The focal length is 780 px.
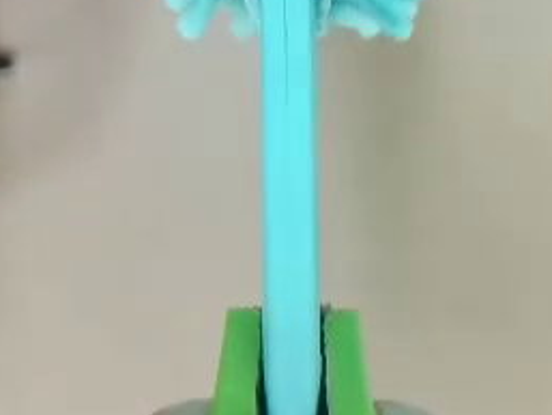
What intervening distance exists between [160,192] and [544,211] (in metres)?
0.221

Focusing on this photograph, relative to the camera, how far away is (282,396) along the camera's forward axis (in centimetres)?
12.4

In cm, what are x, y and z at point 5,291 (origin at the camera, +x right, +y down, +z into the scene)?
(-17.5, 5.6, 48.4)

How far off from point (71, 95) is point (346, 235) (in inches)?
7.07

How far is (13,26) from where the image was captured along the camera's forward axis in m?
0.439

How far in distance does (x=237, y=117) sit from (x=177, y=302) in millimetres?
120

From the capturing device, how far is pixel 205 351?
475 millimetres

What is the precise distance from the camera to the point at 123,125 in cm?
44.5

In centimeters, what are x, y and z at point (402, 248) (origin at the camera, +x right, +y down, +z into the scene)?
(7.2, 2.4, 44.1)

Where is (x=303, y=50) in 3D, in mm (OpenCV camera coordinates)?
(5, -27, 131)

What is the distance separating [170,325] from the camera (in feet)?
1.553

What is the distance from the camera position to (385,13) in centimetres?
15.3

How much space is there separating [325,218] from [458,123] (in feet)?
0.301

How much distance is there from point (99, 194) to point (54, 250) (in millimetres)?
49

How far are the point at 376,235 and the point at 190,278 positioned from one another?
0.114 meters

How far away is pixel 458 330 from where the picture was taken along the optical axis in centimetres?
45.0

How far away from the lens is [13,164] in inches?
18.15

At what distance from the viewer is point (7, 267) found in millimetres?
479
